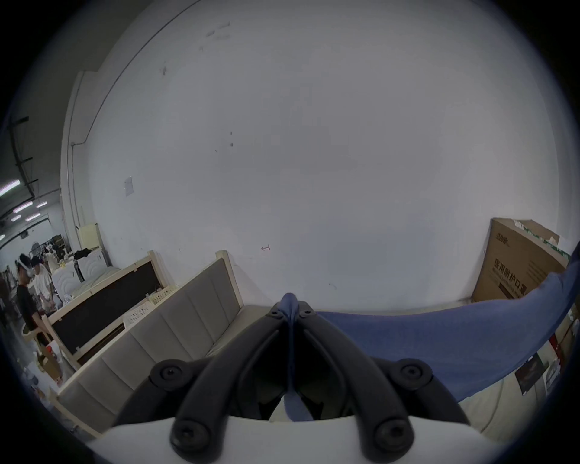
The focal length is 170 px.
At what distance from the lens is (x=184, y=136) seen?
79.6 centimetres

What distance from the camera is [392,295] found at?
0.76 metres

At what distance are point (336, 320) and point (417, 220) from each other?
0.63 meters

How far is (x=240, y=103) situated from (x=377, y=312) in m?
1.29

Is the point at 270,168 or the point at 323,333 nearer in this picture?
the point at 323,333

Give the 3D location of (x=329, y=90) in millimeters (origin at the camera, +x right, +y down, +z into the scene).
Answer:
(164, -596, 548)

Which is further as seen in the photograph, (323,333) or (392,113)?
(392,113)

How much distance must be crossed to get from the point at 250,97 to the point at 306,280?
958mm

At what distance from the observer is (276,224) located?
2.671 ft

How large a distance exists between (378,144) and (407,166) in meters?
0.15

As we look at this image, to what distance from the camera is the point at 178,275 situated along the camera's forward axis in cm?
119.4

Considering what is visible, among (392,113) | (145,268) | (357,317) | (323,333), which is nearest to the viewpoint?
(323,333)

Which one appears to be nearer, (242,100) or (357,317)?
(242,100)

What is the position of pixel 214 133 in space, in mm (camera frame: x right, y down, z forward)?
(-396, -517, 747)

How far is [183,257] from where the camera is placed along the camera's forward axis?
110.0 cm

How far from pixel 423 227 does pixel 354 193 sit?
1.189ft

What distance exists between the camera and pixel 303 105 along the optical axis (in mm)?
602

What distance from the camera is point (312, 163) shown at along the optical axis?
682 millimetres

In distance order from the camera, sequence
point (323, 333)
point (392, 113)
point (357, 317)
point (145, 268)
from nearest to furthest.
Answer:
point (323, 333)
point (392, 113)
point (357, 317)
point (145, 268)

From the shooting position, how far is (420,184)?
22.60 inches

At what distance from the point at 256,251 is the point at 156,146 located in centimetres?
106.3

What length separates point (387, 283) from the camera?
2.455 feet

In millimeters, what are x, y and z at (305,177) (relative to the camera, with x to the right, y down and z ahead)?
(65, -237, 708)
